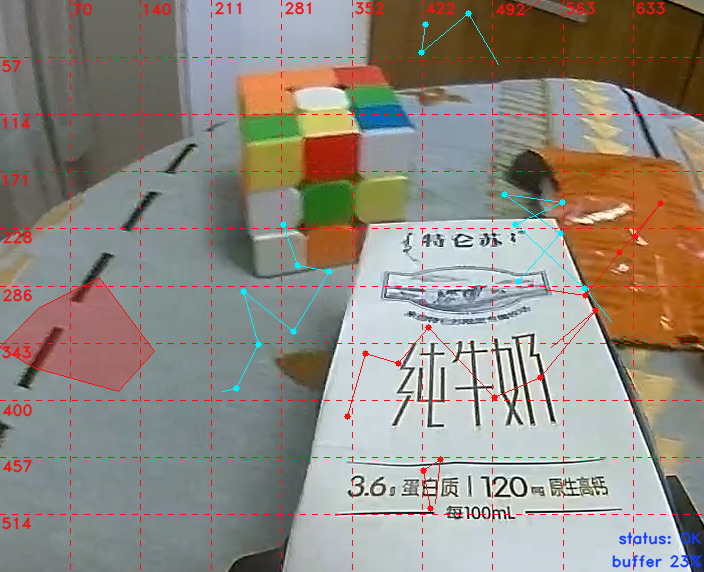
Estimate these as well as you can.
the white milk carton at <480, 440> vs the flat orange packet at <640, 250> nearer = The white milk carton.
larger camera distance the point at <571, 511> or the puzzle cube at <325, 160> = The puzzle cube at <325, 160>.
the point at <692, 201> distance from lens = 24 cm.
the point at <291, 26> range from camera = 65 cm.
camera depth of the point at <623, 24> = 48 cm.
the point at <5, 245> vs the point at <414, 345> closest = The point at <414, 345>.
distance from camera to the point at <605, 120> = 33 cm.
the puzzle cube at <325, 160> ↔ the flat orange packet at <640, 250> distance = 12 cm.
